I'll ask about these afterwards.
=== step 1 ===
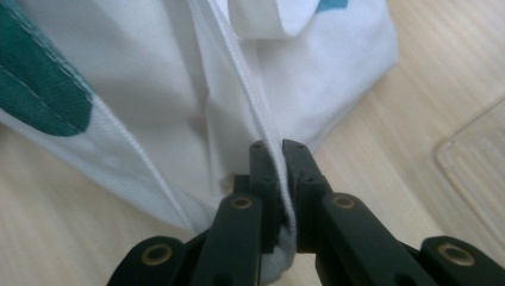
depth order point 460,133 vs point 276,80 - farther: Point 460,133
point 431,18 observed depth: 17.2 cm
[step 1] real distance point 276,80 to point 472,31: 14.4 cm
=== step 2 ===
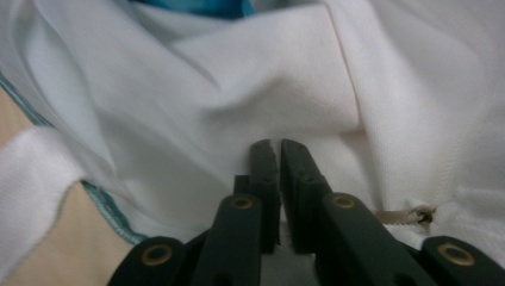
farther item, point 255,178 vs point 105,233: Point 105,233
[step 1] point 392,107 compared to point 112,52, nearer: Point 112,52
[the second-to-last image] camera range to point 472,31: 17.1 cm
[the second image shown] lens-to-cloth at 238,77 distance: 11.5 cm
